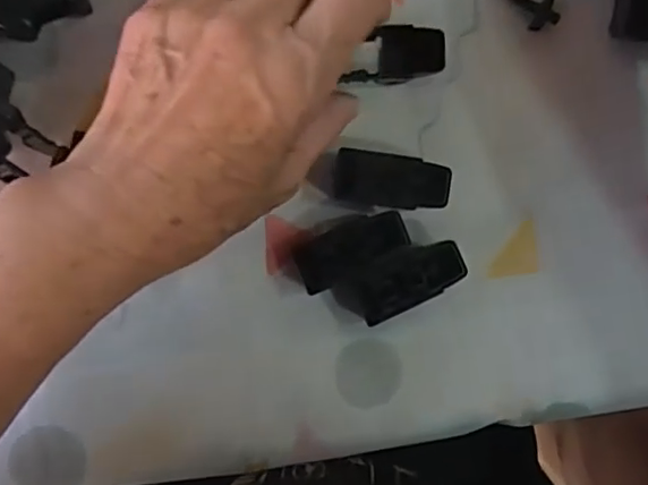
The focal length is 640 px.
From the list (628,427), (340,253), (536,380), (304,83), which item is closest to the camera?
(304,83)

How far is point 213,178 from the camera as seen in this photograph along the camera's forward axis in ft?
0.701

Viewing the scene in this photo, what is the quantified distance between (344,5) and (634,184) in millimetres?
179

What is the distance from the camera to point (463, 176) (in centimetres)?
29.8

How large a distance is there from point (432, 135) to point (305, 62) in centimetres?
10.5

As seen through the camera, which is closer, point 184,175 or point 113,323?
point 184,175

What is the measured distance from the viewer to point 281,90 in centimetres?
20.8

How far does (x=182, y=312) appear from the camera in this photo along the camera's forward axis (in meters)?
0.287

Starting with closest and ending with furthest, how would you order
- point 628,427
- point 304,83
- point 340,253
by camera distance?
point 304,83, point 340,253, point 628,427

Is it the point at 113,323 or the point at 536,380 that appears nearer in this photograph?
the point at 113,323

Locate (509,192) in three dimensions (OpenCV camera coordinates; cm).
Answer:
(8.7, -2.4, 29.9)

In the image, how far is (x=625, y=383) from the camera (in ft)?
1.023

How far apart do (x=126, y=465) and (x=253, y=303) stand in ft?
0.299

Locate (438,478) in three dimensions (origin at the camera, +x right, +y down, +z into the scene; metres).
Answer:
(0.068, 0.139, 0.376)

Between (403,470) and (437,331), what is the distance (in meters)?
0.120

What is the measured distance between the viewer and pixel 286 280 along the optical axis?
0.952 feet

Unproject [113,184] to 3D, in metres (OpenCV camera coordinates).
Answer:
(-0.069, -0.019, 0.209)

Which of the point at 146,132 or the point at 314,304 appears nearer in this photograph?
the point at 146,132

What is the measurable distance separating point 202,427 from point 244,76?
164 mm

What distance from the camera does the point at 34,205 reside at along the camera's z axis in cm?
20.6

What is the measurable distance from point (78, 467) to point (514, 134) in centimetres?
24.7

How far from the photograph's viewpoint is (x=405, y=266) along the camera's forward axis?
0.280 m

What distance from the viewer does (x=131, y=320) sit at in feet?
0.929
